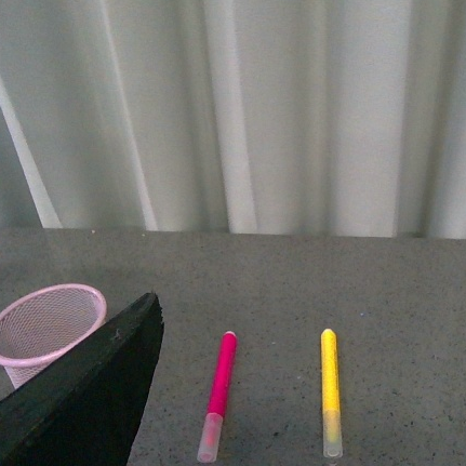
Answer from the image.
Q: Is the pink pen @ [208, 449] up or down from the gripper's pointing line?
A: down
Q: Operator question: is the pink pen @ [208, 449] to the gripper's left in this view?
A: yes
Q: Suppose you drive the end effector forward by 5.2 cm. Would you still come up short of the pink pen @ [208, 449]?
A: yes
